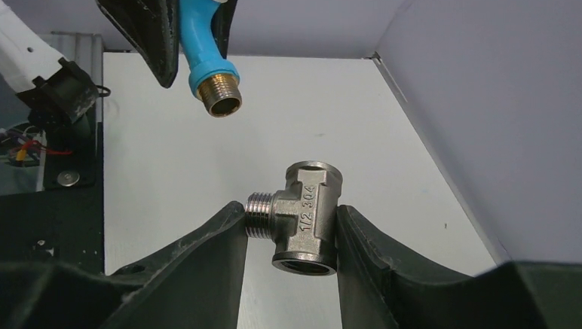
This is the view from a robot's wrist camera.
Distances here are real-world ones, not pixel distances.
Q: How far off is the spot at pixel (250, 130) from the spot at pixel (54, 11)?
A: about 45.7 cm
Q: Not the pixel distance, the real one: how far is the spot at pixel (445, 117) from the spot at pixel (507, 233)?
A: about 29.6 cm
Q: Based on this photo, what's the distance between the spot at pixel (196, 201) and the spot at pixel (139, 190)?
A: about 9.4 cm
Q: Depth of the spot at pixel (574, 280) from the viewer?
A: about 3.2 cm
